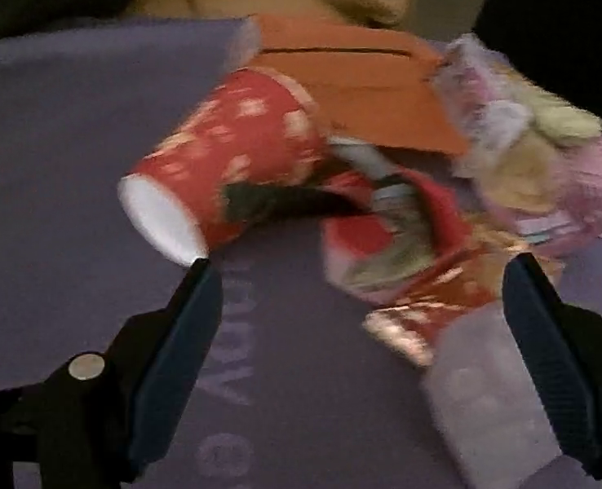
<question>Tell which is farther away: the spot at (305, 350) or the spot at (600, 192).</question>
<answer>spot at (600, 192)</answer>
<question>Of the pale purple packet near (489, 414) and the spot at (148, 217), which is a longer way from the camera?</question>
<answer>spot at (148, 217)</answer>
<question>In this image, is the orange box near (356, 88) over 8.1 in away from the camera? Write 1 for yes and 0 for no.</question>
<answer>1</answer>
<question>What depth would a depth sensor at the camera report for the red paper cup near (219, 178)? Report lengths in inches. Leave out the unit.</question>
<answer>8.0</answer>
